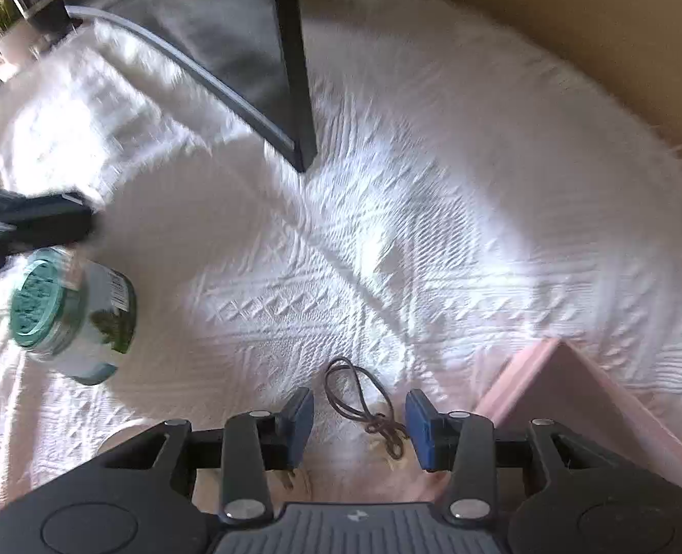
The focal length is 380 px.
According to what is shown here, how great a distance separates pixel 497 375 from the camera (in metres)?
0.192

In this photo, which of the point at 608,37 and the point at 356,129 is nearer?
the point at 608,37

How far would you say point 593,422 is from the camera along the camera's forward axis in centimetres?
13.8

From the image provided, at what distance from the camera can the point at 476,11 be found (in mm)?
171

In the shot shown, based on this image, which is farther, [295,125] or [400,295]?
[400,295]

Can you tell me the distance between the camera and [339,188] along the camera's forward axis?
0.239m

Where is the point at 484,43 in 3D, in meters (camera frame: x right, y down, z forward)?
(0.068, -0.117, 0.154)

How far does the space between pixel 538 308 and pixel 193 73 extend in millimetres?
251

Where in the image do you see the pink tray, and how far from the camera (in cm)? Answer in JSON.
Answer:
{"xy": [583, 396], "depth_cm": 13.9}

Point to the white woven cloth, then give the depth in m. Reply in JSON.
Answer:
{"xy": [455, 227], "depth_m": 0.205}

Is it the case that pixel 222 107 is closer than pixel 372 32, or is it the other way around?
pixel 372 32

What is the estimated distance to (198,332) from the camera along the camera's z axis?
0.240 metres

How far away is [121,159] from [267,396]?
215mm

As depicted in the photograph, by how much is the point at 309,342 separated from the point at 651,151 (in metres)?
0.213

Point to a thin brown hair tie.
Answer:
[368,406]

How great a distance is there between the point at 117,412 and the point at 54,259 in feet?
0.382

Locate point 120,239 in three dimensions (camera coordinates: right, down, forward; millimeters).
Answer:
(-164, -31, 251)

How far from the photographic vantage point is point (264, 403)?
0.217 metres

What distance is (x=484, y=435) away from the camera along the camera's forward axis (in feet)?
0.260

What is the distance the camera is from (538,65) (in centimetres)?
14.7

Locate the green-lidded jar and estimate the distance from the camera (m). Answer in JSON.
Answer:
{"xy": [73, 314], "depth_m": 0.182}
